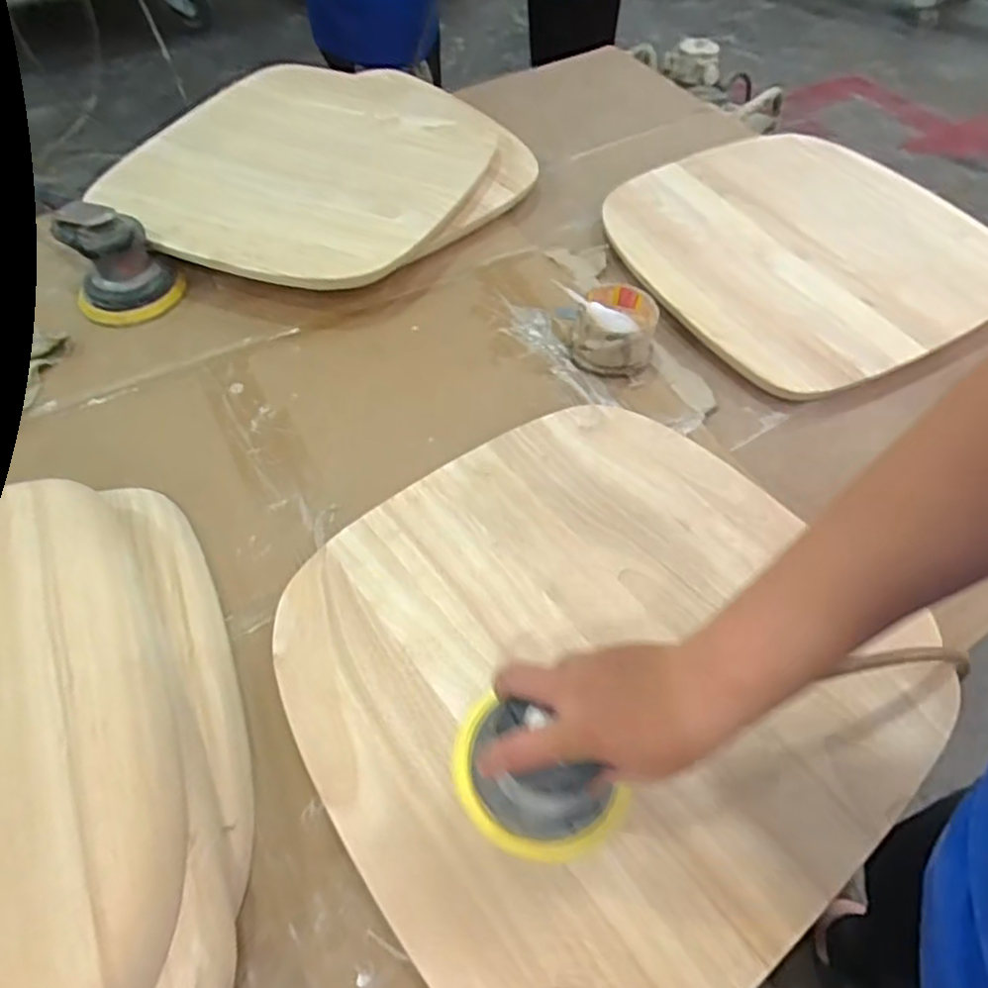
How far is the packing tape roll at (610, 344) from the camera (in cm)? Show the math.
Endpoints: (613, 283), (613, 376)
Physical size ≈ 9.9 cm
Size in pixels = 376 − 283 = 93 px
Focal length ≈ 680 px
Depth = focal length × physical size / size in pixels = 680 × 9.9 / 93 = 72.4 cm
